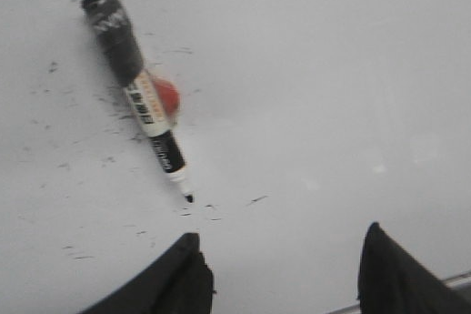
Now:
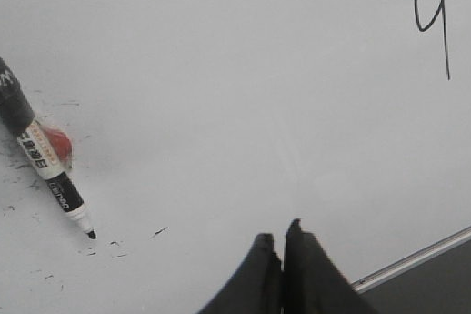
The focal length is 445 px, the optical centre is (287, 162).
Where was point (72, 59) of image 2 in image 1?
[189, 0]
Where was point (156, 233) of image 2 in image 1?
[254, 200]
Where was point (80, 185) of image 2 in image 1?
[184, 143]
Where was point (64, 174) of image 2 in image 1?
[169, 132]
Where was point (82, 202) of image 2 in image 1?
[184, 163]
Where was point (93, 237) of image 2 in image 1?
[190, 200]
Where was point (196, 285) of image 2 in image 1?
[287, 259]
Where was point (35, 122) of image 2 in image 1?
[144, 72]
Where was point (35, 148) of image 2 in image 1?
[142, 102]
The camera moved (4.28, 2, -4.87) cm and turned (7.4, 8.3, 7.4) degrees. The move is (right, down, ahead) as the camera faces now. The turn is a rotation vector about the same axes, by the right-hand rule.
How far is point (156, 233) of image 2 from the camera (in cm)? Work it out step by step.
In image 1: (254, 200)
Lens distortion: small
Without the rotation = (254, 200) rotated by (-7.4, -8.3, -7.4) degrees = (196, 269)
Parallax in x = 196 − 156 = 40 px
Pixels from centre = 196 − 287 = -91 px
Depth = (focal length × move right − pixels from centre × move ahead) / parallax = (445 × 4.28 − (-91) × (-4.87)) / 40 = (1904.6 − 443.17) / 40 = 1461.43 / 40 = 36.5 cm
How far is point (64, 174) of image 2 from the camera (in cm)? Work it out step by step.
In image 1: (169, 132)
Lens distortion: small
Without the rotation = (169, 132) rotated by (-7.4, -8.3, -7.4) degrees = (97, 210)
Parallax in y = 210 − 174 = 36 px
Pixels from centre = 210 − 162 = 48 px
Depth = (focal length × move down − pixels from centre × move ahead) / parallax = (445 × 2 − 48 × (-4.87)) / 36 = (890 − (-233.76)) / 36 = 1123.76 / 36 = 31.2 cm
